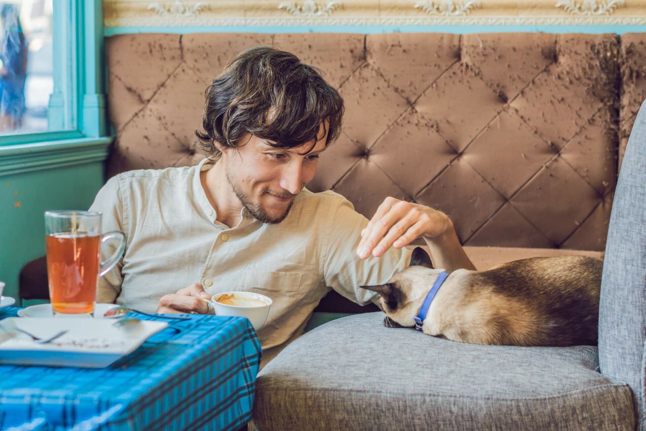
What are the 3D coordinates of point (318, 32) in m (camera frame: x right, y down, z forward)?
(-0.02, -0.69, 2.17)

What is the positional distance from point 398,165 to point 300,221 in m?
0.67

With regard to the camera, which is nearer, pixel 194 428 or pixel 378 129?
pixel 194 428

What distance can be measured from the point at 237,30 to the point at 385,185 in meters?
0.84

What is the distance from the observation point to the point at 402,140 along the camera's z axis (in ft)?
6.86

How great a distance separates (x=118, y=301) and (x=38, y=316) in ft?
2.26

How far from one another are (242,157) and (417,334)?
64cm

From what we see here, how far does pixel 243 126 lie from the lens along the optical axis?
1479 millimetres

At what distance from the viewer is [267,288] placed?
149cm

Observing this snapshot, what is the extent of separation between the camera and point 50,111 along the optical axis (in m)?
2.21

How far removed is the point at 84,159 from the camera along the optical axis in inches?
83.0

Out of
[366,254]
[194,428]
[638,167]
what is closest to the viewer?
[194,428]

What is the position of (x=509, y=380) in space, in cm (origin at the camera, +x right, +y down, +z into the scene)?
(33, 29, 101)

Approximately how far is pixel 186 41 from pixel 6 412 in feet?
5.72

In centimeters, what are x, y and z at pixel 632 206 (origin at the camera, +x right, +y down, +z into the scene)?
(56, -2, 103)

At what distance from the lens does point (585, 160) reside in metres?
2.02

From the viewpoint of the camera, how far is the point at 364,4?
218 cm

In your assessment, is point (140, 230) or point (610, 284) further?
point (140, 230)

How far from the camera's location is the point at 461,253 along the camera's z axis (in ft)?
5.03

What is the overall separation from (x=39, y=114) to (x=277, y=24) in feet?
3.13

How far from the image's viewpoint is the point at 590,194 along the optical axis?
2.03 meters

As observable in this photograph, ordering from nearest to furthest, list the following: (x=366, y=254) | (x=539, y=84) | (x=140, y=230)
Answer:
(x=366, y=254), (x=140, y=230), (x=539, y=84)

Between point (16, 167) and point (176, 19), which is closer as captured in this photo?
point (16, 167)
